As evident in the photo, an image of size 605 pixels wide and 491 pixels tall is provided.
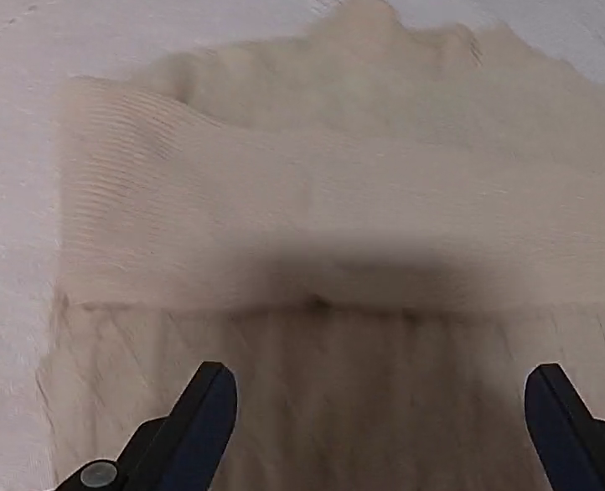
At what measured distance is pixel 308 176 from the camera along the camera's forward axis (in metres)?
0.249

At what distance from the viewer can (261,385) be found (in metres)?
0.190

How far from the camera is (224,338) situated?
0.659 ft

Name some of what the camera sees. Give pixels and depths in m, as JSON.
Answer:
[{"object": "sweater", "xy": [389, 244], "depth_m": 0.227}]

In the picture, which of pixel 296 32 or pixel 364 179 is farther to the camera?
pixel 296 32

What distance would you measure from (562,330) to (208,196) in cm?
17.3

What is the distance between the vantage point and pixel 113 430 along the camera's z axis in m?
0.180

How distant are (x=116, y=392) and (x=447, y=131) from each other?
0.691 feet

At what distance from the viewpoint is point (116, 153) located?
25.8 cm

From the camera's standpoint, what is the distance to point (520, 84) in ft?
0.981

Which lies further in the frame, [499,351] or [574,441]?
[499,351]

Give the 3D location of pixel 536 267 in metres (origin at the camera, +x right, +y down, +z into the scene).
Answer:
(0.107, 0.011, 0.220)

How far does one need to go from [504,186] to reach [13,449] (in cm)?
26.1

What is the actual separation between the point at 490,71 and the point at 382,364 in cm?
21.4

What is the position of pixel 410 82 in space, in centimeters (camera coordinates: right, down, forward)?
(6.3, -9.8, 29.4)

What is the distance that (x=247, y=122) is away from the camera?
0.273m

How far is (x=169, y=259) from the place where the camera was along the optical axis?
0.222 meters

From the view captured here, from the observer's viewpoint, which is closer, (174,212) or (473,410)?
(473,410)
